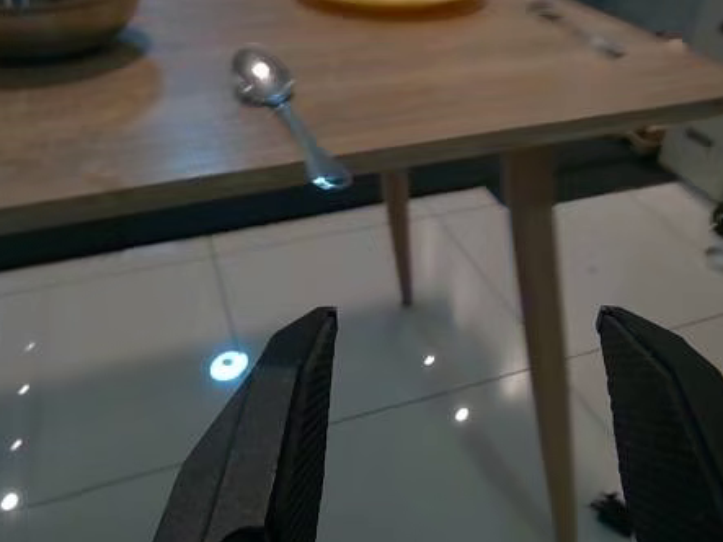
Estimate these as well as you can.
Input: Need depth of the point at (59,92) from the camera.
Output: Around 42.1 centimetres
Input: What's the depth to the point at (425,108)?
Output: Around 41.0 centimetres
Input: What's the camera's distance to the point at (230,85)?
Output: Around 43.5 centimetres
